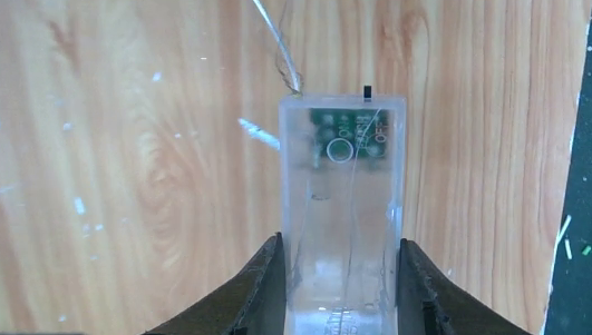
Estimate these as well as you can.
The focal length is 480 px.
What depth would a depth sensor at the camera report for point [544, 175]?
Options: 16.2 centimeters | 8.8 centimeters
Answer: 16.2 centimeters
For point [581, 16] and point [144, 188], which is farther from the camera?
Options: point [581, 16] | point [144, 188]
Answer: point [144, 188]
Along the viewing direction, how far away is point [415, 224]?
Options: 38.4 centimeters | 18.4 centimeters
Answer: 18.4 centimeters
